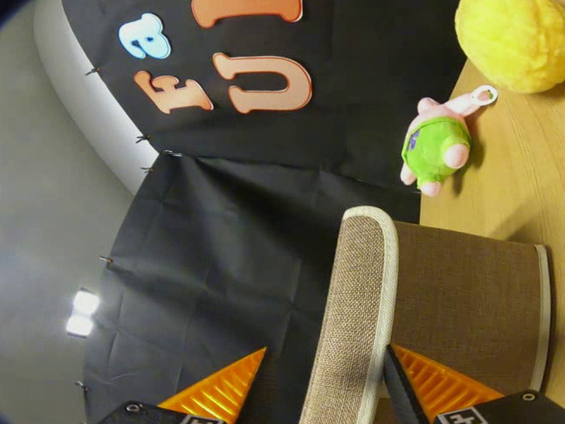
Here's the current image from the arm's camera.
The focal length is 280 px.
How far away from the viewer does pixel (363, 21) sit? Approximately 49.7cm
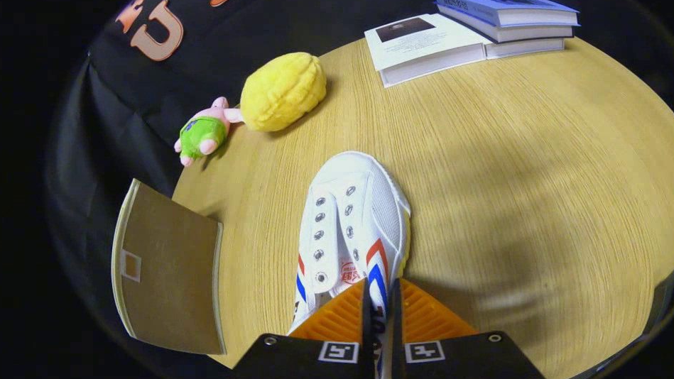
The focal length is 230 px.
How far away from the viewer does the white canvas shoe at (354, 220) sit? Approximately 16.3cm
